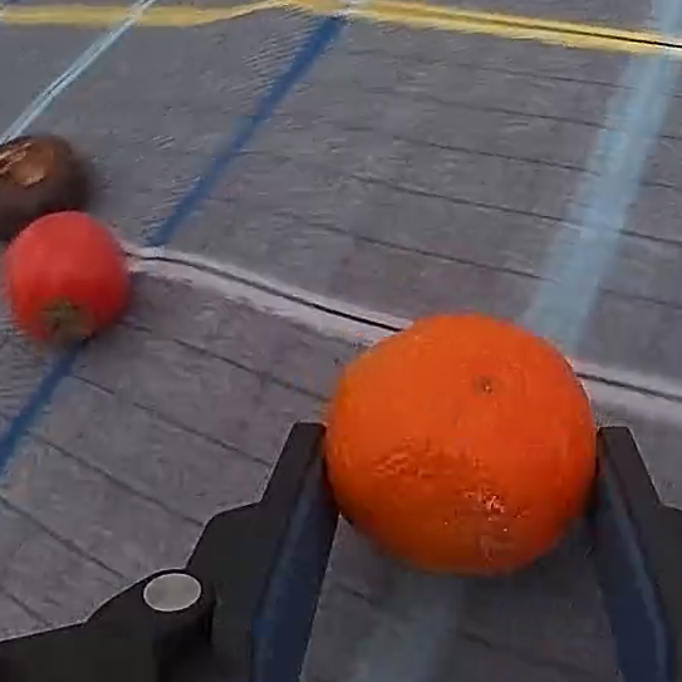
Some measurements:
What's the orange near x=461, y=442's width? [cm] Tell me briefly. The true width of the orange near x=461, y=442 is 4 cm.
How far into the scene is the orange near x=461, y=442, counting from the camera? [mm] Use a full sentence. From the viewpoint of this photo, the orange near x=461, y=442 is 100 mm away.
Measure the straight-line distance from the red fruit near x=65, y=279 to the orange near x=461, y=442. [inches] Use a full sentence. The distance from the red fruit near x=65, y=279 to the orange near x=461, y=442 is 4 in.
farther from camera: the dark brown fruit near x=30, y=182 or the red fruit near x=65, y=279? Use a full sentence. Comparing how far the dark brown fruit near x=30, y=182 and the red fruit near x=65, y=279 are from the camera, the farther is the dark brown fruit.
